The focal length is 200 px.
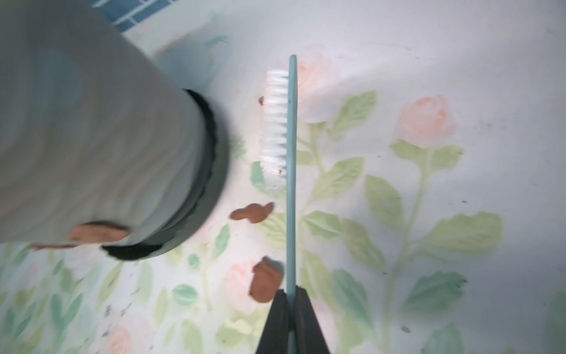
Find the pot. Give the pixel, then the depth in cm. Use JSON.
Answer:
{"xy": [91, 138], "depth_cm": 14.5}

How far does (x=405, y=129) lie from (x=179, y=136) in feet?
0.725

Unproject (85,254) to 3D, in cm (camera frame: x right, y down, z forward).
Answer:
(-29.2, 9.9, 29.1)

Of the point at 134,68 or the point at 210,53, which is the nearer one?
the point at 134,68

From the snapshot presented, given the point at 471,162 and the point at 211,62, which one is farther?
the point at 211,62

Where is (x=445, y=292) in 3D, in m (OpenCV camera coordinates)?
(0.114, 0.073, 0.140)

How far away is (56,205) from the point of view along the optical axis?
141 mm

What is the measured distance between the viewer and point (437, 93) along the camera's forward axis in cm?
17.9

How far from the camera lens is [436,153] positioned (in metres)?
0.166

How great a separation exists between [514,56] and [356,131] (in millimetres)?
135

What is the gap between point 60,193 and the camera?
0.140m

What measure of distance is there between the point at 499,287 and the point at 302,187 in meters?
0.153

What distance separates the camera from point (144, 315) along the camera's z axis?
224 mm

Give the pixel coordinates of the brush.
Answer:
(292, 183)

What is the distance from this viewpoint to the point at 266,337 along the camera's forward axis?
0.217ft

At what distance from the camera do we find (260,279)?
0.186 meters

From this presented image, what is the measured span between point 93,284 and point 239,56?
0.358 metres

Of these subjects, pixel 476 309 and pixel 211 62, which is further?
pixel 211 62

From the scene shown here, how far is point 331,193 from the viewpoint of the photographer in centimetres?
18.8
